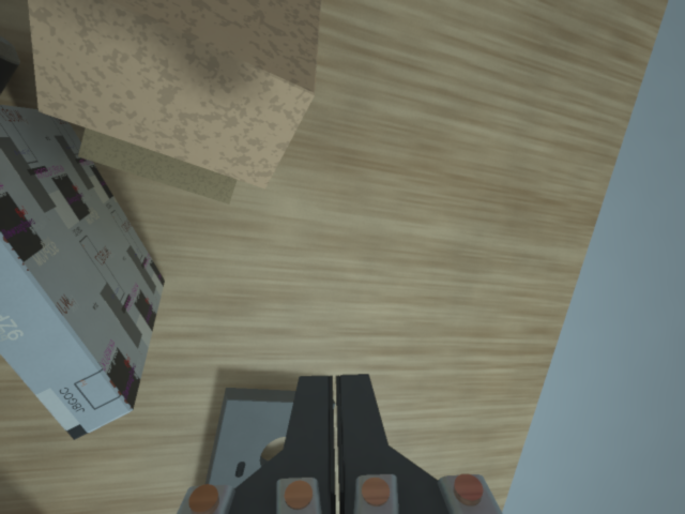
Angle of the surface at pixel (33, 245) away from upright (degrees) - 0 deg
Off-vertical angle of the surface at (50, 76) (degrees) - 48 deg
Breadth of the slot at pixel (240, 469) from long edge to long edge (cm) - 0.5 cm
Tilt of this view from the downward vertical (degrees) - 24 deg
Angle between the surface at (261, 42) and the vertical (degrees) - 42 deg
